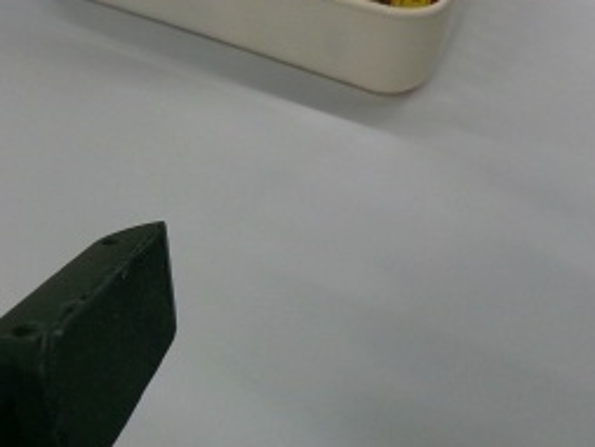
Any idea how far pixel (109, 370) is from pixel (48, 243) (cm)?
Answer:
Close to 13.1 centimeters.
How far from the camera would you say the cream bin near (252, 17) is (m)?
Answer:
About 0.215 meters from the camera.
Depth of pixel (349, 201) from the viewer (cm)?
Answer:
The depth is 19.6 centimeters.
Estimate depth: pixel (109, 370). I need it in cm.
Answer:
Maybe 7.5 centimeters.
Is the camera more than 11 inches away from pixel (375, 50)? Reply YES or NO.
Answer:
NO
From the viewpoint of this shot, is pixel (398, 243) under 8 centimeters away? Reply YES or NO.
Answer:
NO
